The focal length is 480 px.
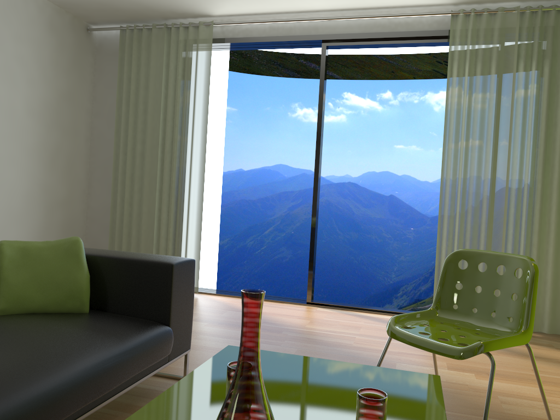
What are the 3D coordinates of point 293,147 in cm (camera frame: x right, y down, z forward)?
(31, -136, 1064)

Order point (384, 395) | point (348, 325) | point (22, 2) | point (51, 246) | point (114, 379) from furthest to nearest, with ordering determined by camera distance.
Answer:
point (22, 2)
point (348, 325)
point (51, 246)
point (114, 379)
point (384, 395)

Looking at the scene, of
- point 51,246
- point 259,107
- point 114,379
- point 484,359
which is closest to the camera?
point 114,379

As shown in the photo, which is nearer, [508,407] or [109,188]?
[508,407]

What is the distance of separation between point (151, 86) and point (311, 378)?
3.82 meters

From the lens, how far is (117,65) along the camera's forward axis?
4994mm

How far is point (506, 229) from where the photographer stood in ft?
12.9

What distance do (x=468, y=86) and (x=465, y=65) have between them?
19 centimetres

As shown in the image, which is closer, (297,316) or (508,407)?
(508,407)

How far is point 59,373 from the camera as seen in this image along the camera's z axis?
5.06 ft

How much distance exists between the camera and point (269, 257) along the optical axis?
420 inches

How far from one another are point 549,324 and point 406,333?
2.37 m

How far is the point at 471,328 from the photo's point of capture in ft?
7.21

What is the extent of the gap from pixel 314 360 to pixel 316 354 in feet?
4.09

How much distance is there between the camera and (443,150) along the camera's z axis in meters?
4.02

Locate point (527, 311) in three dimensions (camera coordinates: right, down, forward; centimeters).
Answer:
(103, 42, 201)

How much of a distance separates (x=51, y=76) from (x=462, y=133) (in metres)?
3.70

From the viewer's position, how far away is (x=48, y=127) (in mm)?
4504

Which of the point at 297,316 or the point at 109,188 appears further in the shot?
the point at 109,188

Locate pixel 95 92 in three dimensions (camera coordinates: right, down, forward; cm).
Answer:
(-193, -122, 506)

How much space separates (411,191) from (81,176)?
7.09 m

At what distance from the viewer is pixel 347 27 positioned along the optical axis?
4363 mm

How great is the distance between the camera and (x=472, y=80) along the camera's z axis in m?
3.98
